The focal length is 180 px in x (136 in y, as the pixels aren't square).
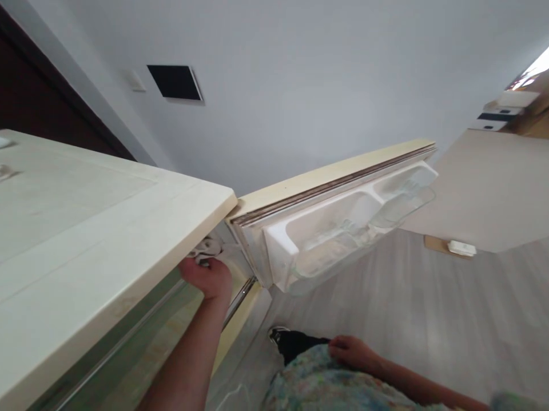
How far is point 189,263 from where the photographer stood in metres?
0.32

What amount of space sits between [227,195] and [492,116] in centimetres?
140.8

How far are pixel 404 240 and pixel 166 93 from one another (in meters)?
2.42

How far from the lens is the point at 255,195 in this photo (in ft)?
0.82

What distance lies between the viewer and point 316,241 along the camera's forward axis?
41.3 cm

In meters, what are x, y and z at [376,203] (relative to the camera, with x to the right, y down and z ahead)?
(0.192, -0.005, 0.324)

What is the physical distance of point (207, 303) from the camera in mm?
314

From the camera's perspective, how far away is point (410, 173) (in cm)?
42.7

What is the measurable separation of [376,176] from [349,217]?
14.1 centimetres

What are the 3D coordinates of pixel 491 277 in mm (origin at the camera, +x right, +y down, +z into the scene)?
(2003, 878, 1546)

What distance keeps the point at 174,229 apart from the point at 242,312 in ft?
2.12

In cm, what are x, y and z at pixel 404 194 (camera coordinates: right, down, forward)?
(36.1, -4.2, 47.1)

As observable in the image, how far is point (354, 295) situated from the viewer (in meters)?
1.42

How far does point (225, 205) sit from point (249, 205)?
1.65 inches

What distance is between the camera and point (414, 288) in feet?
4.78

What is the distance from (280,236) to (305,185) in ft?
0.35

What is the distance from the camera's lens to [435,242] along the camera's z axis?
70.69 inches

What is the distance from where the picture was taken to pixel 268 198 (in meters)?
0.25
